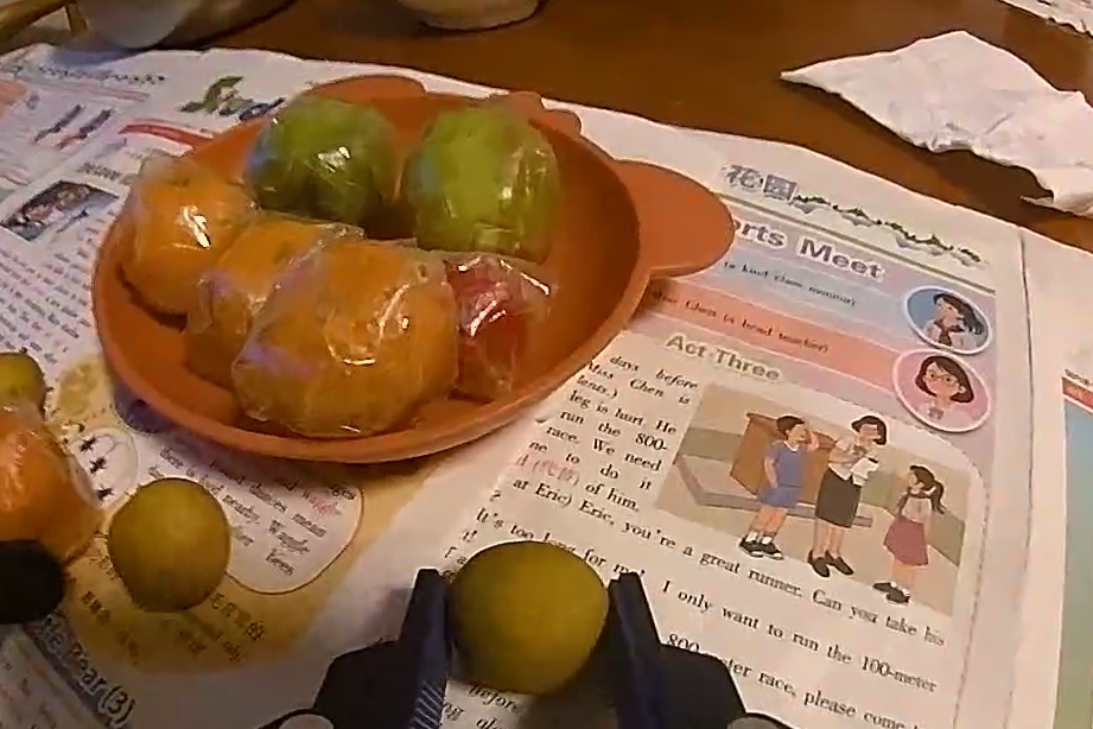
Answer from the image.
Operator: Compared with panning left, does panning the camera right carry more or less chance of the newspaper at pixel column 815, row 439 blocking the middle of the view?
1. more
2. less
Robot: 1. more
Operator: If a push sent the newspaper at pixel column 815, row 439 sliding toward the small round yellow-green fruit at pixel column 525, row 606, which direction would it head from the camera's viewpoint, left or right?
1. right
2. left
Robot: 2. left
